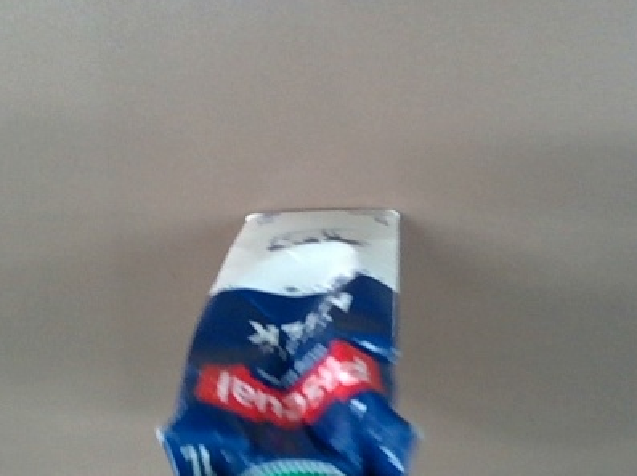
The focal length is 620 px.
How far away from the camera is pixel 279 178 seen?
0.303 metres

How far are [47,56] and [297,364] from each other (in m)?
0.214

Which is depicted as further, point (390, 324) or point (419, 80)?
point (419, 80)

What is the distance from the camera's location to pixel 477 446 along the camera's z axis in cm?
34.0

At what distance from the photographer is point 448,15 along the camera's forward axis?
10.91 inches

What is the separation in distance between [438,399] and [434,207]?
0.352ft

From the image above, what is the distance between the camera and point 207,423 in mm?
137

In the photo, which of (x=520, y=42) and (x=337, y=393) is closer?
(x=337, y=393)

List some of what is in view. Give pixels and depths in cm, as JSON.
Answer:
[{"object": "milk", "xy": [304, 471], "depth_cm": 13.1}]

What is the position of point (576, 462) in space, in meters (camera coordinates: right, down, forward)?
(0.144, 0.125, 0.339)

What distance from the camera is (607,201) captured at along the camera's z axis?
0.296 meters

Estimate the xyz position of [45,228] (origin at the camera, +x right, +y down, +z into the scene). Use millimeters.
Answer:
(-141, -5, 318)

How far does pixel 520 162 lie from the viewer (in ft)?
0.963

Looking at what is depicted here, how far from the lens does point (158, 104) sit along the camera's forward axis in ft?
0.971

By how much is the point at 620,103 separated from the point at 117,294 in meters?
0.259

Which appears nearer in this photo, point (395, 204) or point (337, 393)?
point (337, 393)

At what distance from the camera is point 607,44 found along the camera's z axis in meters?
0.277

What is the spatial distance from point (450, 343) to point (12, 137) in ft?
0.799
